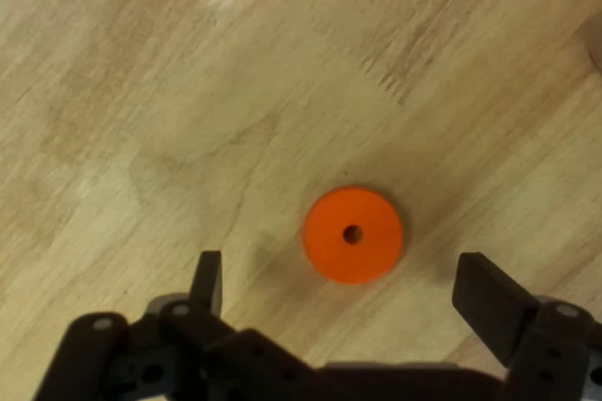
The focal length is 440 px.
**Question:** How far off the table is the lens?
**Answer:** 17.4 cm.

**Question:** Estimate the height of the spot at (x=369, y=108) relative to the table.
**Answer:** 0.0 cm.

